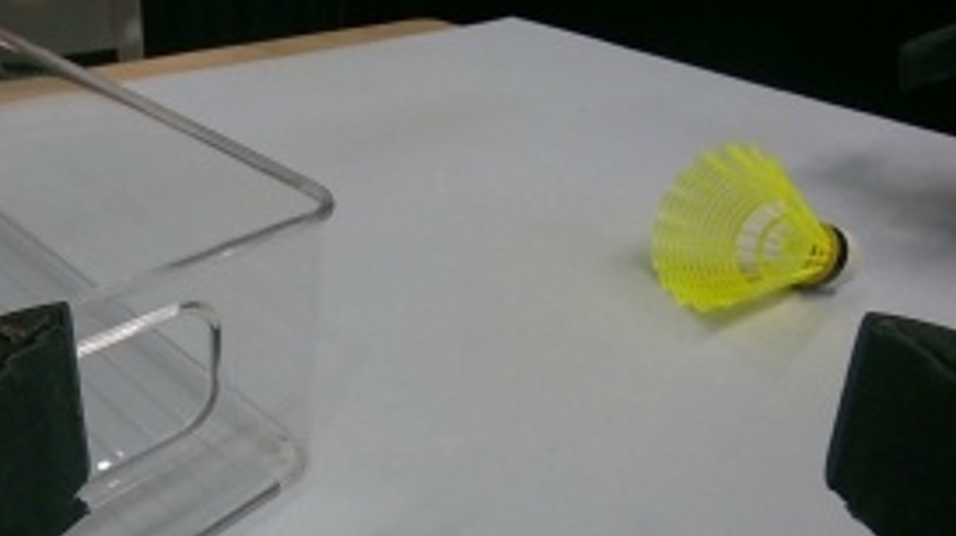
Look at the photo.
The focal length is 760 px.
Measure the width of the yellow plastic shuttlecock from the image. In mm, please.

59 mm

